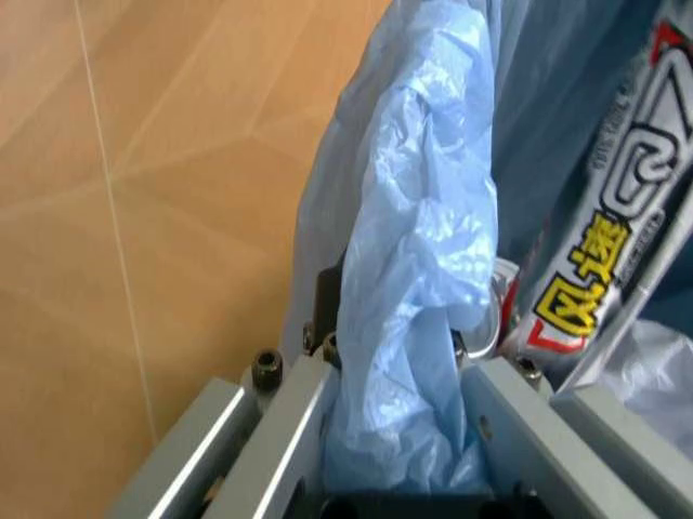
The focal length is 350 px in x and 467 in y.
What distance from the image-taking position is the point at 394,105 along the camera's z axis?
0.086 metres

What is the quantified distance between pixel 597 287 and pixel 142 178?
0.542 meters

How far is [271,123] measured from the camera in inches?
22.50

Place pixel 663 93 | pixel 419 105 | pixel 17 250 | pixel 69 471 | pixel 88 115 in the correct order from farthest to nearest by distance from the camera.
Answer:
1. pixel 88 115
2. pixel 17 250
3. pixel 69 471
4. pixel 663 93
5. pixel 419 105

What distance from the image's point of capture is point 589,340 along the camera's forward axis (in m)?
0.128

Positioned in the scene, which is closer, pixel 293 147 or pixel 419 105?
pixel 419 105

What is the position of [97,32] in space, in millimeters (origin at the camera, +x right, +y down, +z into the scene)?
(-407, -282, 576)

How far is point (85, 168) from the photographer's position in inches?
19.31

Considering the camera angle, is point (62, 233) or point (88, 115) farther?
point (88, 115)

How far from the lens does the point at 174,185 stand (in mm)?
506

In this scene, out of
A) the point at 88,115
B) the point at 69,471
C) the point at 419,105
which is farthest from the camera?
the point at 88,115

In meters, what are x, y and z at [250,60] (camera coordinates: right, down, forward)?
(-0.162, -0.261, 0.607)

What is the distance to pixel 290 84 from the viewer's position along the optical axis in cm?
60.7

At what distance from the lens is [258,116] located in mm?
573

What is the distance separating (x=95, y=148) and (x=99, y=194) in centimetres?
6.1

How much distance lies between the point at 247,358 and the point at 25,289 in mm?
274

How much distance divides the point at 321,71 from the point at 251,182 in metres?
0.216

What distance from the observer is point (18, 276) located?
1.396ft

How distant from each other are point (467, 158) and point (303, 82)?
0.571 metres

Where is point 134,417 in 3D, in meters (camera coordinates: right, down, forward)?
(-0.239, 0.135, 0.398)

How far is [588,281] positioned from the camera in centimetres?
12.5

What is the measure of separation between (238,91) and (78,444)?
43.1 cm

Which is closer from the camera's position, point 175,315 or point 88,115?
point 175,315
